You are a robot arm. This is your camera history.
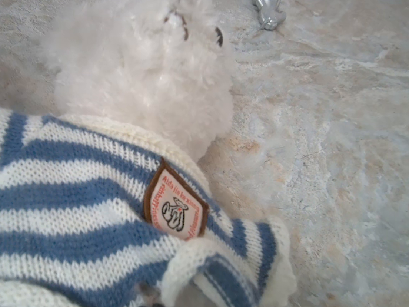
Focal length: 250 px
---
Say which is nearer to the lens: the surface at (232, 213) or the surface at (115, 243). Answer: The surface at (115, 243)
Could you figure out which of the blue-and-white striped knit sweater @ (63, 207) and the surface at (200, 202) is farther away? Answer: The surface at (200, 202)
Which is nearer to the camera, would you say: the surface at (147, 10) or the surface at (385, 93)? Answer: The surface at (147, 10)
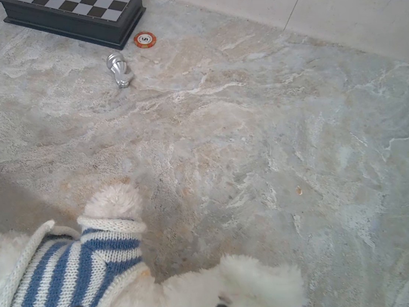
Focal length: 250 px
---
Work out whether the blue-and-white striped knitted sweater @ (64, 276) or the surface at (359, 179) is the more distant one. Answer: The surface at (359, 179)
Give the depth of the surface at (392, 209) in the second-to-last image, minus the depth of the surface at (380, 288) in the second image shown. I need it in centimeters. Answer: -6.6 cm
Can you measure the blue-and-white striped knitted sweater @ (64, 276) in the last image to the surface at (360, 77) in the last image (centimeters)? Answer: 51.0 cm
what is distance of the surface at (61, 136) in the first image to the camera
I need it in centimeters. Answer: 9.8 cm
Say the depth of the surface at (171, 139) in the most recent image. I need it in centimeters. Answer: 35.3 cm
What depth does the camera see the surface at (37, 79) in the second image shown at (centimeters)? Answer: 36.8 cm
